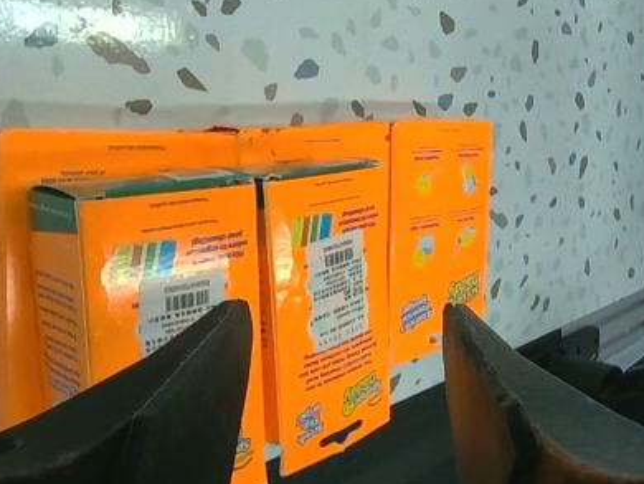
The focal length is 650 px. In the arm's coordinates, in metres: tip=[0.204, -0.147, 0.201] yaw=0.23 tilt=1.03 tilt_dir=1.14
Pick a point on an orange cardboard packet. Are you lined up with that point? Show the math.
Orange cardboard packet: pixel (136, 258)
Spot straight below the gripper: (138, 256)
Error right in the image ~ 0.000 m
Error up in the image ~ -0.001 m
Image right, in the arm's axes = (cos(yaw), sin(yaw)) = (cos(0.23), sin(0.23)) = (0.974, 0.228)
Image up, in the arm's axes = (-sin(yaw), cos(yaw)) = (-0.228, 0.974)
Move = error right * image right + error up * image up = 0.000 * (0.974, 0.228) + (-0.001) * (-0.228, 0.974) = (0.000, -0.001) m
Goal = tip + move = (0.204, -0.147) + (0.000, -0.001) = (0.204, -0.148) m
Length of the move = sqrt(0.000**2 + (-0.001)**2) = 0.001 m
Lined up (within 0.02 m)? 0.001 < 0.02, so yes
